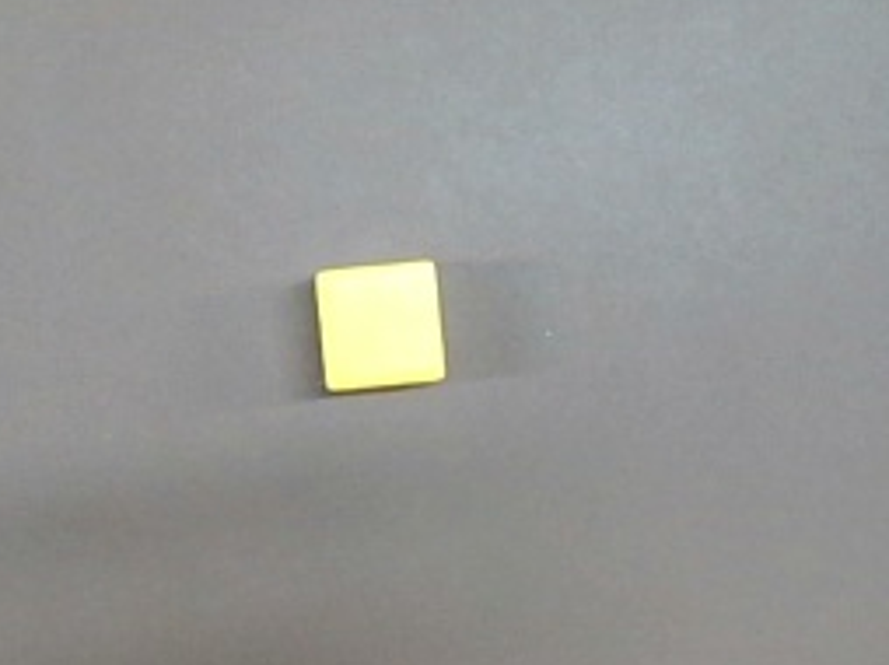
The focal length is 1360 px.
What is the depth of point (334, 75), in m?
0.597
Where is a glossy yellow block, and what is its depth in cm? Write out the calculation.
Pixel: (379, 306)
Edges: (374, 268), (387, 386)
Apparent span = sqrt((387 - 374)^2 + (386 - 268)^2) = 119 px
True span: about 5.0 cm
Distance = focal length * true span / apparent span = 1360 * 5.0 / 119 = 57.1 cm
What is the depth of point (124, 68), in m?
0.597
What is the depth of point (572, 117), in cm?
60.0
